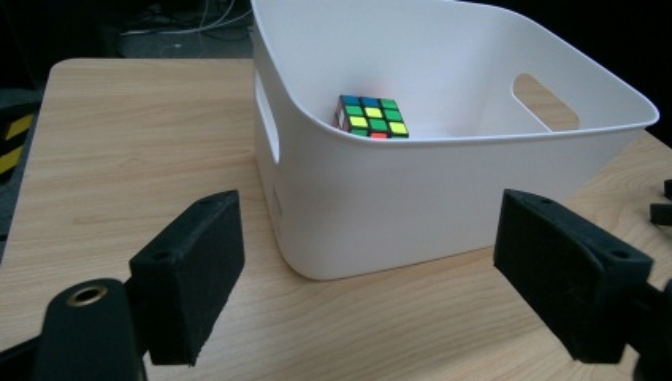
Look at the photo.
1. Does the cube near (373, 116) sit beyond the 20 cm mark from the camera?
yes
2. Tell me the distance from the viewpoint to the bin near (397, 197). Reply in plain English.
18.8 cm, roughly.
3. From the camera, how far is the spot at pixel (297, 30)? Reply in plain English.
Maybe 27.3 cm.
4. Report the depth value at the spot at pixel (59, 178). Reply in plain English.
Approximately 27.7 cm.
